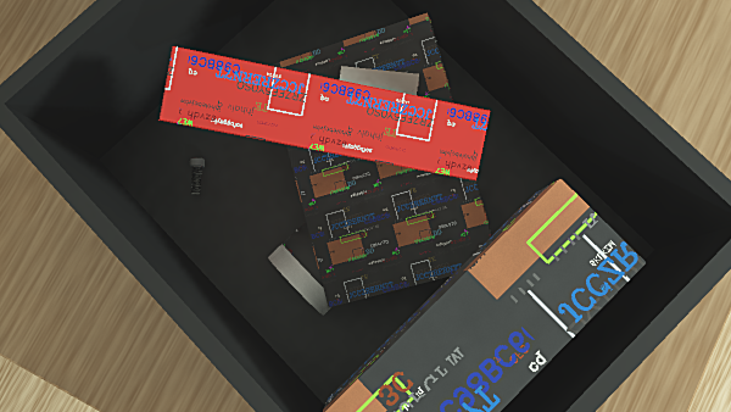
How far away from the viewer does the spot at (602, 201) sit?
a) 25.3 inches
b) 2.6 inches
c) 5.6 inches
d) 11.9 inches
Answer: a) 25.3 inches
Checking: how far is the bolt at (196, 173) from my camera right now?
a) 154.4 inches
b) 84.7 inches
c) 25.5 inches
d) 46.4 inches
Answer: c) 25.5 inches
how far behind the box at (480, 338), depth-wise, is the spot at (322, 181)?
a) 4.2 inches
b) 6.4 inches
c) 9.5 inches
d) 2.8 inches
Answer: a) 4.2 inches
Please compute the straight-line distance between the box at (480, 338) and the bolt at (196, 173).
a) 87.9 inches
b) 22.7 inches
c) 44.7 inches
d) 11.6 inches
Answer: d) 11.6 inches
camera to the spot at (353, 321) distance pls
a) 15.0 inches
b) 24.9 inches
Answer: b) 24.9 inches
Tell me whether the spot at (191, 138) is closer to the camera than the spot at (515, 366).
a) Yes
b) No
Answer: b) No
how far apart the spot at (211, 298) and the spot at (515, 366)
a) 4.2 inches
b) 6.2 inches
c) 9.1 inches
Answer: c) 9.1 inches
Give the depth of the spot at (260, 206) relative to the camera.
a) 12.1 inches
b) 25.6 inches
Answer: b) 25.6 inches
